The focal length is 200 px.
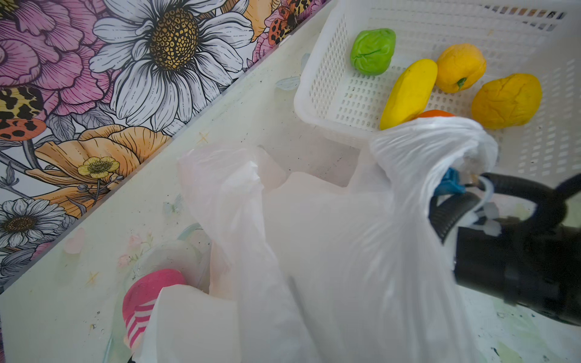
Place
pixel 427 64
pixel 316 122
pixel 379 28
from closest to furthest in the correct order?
pixel 316 122
pixel 427 64
pixel 379 28

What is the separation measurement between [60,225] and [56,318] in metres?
0.182

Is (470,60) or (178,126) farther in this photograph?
(178,126)

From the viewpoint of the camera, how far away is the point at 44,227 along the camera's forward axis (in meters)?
0.436

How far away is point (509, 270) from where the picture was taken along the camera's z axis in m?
0.136

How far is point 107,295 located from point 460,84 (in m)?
0.702

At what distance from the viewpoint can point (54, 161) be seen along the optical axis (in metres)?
0.369

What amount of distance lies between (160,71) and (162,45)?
4.4 centimetres

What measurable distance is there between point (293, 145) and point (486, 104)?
0.297m

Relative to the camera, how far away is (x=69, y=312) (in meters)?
0.382

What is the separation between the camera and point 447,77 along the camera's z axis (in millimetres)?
327

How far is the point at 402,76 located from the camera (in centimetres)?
33.1

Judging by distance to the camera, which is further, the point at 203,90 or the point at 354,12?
the point at 203,90

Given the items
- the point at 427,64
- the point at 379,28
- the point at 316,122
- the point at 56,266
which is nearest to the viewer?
the point at 316,122

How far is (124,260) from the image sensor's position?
0.393 metres

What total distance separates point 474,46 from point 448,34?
4.9cm

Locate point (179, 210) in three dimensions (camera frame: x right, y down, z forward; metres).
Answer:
(-0.204, 0.066, 0.402)

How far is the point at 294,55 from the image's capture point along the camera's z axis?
46.2 cm

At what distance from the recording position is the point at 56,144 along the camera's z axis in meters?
0.355

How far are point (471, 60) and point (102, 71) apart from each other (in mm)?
581

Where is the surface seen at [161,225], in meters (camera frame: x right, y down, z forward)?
(-0.238, 0.094, 0.399)

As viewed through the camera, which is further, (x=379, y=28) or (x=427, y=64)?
(x=379, y=28)

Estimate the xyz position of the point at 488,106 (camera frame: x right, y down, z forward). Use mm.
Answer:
(298, -92, 296)
